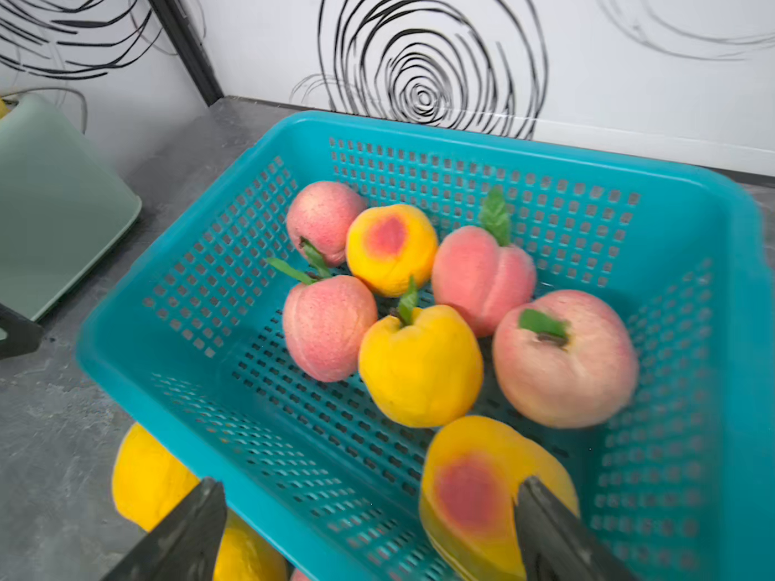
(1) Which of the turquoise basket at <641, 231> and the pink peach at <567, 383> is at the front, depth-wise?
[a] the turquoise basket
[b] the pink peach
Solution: [b] the pink peach
